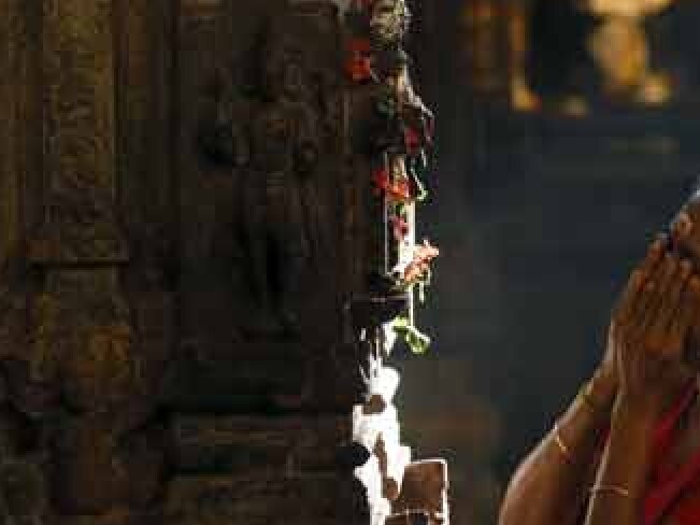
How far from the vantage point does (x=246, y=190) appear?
5363mm

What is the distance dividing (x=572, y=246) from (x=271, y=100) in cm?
687

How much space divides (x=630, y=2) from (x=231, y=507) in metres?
7.53

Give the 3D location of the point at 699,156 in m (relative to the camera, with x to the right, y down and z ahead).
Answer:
(2.01, -0.61, 12.19)

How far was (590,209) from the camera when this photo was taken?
478 inches

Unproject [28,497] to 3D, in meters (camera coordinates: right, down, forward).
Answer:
(-0.81, 0.59, 5.41)

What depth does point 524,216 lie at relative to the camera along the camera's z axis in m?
12.0

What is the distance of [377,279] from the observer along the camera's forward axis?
215 inches

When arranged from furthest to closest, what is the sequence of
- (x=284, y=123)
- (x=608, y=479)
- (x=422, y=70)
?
(x=422, y=70)
(x=284, y=123)
(x=608, y=479)

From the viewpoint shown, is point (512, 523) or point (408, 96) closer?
point (512, 523)

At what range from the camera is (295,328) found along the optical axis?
5393mm

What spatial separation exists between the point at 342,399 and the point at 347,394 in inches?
0.8

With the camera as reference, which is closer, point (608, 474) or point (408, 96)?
point (608, 474)

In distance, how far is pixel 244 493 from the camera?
17.6 ft

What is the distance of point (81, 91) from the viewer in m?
5.40

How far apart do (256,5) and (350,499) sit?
4.15 ft

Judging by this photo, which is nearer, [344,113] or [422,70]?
[344,113]

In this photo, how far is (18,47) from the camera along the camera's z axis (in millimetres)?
5435

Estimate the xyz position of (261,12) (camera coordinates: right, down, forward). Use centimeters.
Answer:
(-22, -63, 537)

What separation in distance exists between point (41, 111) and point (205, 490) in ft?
3.42

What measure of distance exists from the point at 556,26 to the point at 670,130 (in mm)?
898

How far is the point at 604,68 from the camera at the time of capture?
485 inches

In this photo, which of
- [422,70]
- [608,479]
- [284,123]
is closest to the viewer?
[608,479]
